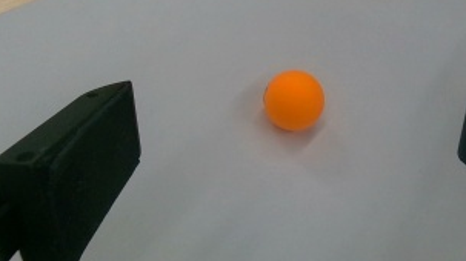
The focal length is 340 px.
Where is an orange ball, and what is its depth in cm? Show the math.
Position in the image: (292, 97)
Edge pixels: (263, 100), (323, 100)
Size in pixels = 323 - 263 = 60 px
Physical size: about 3.9 cm
Depth = focal length * physical size / size in pixels = 340 * 3.9 / 60 = 22.1 cm
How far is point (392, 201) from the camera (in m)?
0.214
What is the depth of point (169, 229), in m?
0.180
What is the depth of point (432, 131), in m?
0.255
